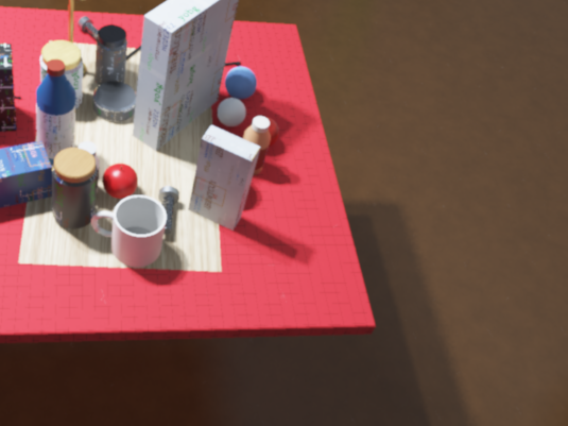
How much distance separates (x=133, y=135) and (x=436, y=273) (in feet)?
3.879

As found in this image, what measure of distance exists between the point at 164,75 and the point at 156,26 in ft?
0.315

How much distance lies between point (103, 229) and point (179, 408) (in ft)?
2.471

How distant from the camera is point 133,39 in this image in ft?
5.476

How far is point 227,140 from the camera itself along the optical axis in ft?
4.192

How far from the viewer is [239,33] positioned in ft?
5.767

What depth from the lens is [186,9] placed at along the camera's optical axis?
4.297ft

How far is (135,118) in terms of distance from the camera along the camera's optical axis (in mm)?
1456

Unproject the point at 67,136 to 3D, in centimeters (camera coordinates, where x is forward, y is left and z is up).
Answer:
(136.8, 38.3, 13.5)

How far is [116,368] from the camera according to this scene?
194.3cm

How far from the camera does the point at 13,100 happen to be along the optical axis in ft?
4.520

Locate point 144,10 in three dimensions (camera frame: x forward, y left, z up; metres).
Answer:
(2.839, 0.510, 0.745)

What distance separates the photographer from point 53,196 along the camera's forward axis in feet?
4.215

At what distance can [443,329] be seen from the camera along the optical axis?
223.3 centimetres

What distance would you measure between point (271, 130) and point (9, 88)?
0.490m

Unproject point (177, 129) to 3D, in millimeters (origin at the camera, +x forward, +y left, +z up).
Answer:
(1511, 206, 163)

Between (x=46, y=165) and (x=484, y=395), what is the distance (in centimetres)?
136.4

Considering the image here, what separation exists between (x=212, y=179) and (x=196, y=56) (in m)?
0.237
